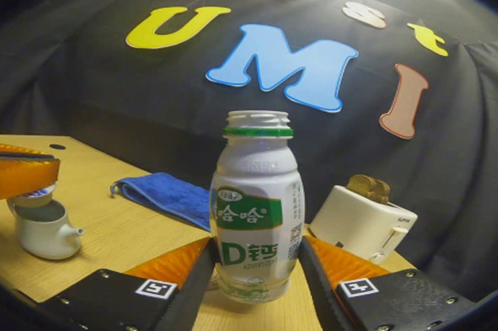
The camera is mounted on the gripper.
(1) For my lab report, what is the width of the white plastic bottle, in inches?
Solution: 2.2 inches
